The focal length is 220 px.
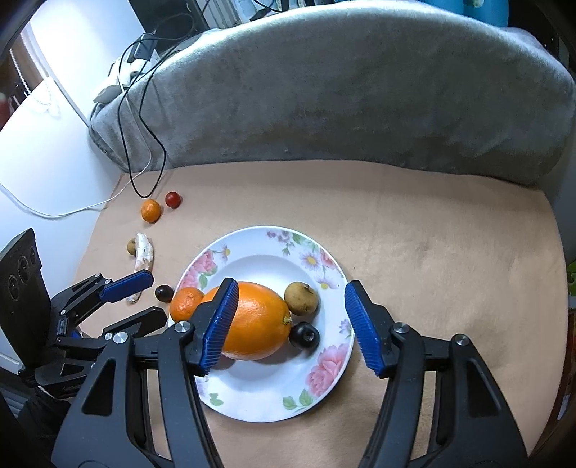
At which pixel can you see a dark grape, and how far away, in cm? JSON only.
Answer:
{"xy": [163, 292], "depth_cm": 22.7}

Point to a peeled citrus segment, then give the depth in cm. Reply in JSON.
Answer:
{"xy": [144, 252], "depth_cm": 26.7}

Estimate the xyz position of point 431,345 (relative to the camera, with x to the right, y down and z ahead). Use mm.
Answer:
(55, 46, 64)

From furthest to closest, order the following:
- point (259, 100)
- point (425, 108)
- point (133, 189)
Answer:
point (133, 189) → point (259, 100) → point (425, 108)

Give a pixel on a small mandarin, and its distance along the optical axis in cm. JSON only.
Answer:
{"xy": [150, 210], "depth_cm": 30.7}

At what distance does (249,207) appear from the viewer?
274 mm

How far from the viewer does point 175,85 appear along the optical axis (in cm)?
21.5

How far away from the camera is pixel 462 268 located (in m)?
0.160

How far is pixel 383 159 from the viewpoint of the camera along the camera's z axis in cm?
24.5

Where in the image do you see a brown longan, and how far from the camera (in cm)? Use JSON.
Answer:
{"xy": [302, 298], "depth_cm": 16.7}

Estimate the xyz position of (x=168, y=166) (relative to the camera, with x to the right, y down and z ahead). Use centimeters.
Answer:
(-24.4, -12.5, 38.9)

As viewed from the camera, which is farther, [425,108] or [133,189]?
[133,189]

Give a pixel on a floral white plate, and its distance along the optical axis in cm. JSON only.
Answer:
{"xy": [259, 392], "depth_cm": 14.6}

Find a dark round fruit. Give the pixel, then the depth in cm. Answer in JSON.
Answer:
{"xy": [304, 336], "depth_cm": 15.6}

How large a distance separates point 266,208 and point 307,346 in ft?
0.539

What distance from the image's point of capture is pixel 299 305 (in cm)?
16.6

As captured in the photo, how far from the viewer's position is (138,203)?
0.369 meters

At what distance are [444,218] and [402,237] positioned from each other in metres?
0.055

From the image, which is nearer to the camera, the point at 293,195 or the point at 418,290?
the point at 418,290

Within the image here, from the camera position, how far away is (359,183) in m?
0.245

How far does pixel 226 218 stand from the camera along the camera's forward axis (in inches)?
10.85

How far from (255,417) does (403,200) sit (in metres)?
0.249

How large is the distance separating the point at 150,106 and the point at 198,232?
216 mm
